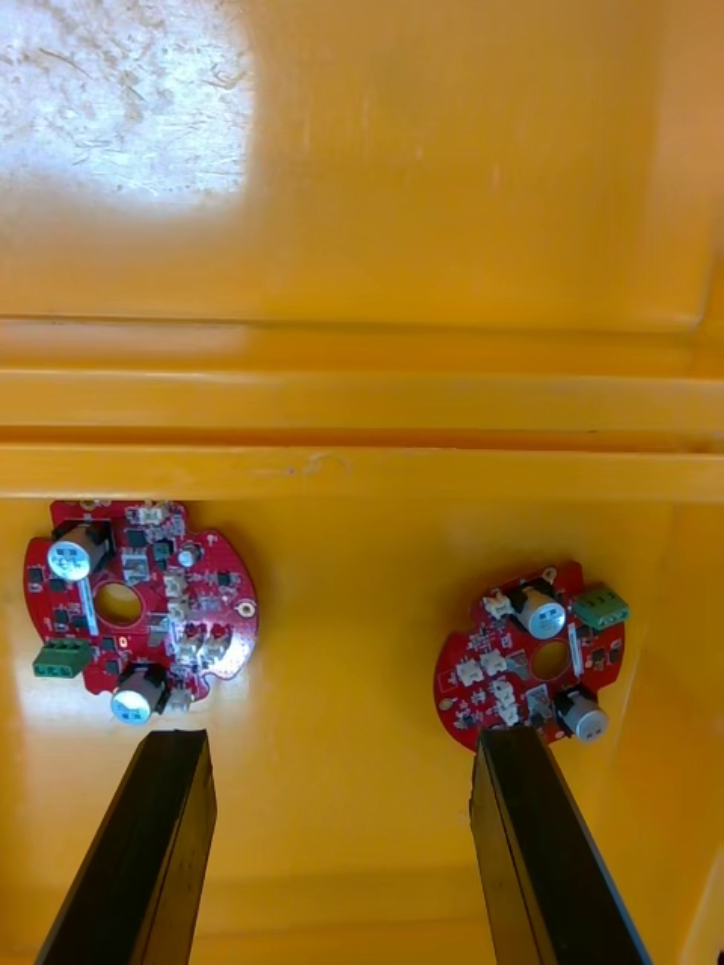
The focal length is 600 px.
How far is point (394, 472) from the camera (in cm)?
15.8
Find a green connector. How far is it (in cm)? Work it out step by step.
Location: (56, 658)
Endpoints: (62, 640), (62, 677)
Size in pixels = 677 - 640 = 37 px
Real size ≈ 1.4 cm
Distance from the camera = focal length · real size / size in pixels = 600 · 1.4 / 37 = 22.7 cm
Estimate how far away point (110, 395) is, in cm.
14.5
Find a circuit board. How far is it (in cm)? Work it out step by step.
Location: (496, 671)
Endpoints: (458, 741), (590, 588)
Size in pixels = √((590 - 458)² + (741 - 588)²) = 202 px
Real size ≈ 8.7 cm
Distance from the camera = focal length · real size / size in pixels = 600 · 8.7 / 202 = 25.8 cm
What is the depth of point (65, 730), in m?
0.252
